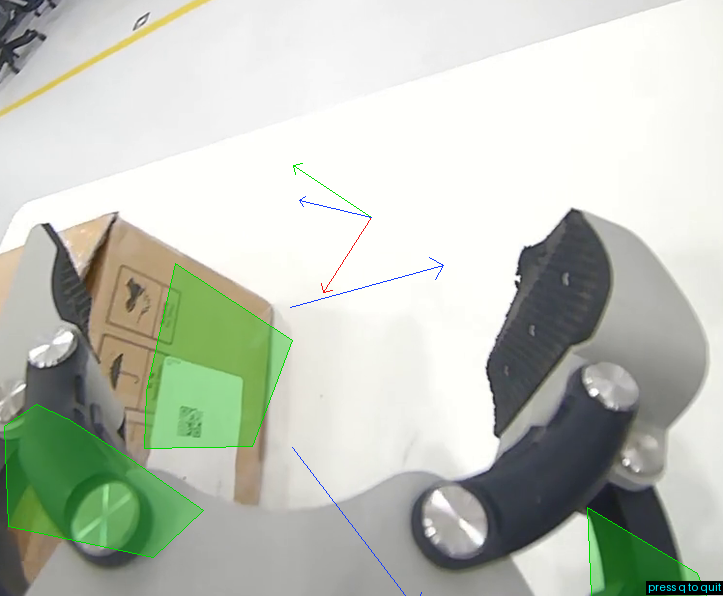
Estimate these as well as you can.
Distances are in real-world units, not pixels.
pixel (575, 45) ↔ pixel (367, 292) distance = 9.4 inches
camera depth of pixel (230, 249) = 16.6 inches
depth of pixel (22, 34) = 130.7 inches
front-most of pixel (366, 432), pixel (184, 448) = pixel (184, 448)
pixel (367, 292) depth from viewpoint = 13.6 inches
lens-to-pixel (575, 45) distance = 12.9 inches
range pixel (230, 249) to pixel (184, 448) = 7.8 inches
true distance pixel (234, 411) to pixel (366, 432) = 3.4 inches
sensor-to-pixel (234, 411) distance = 12.3 inches
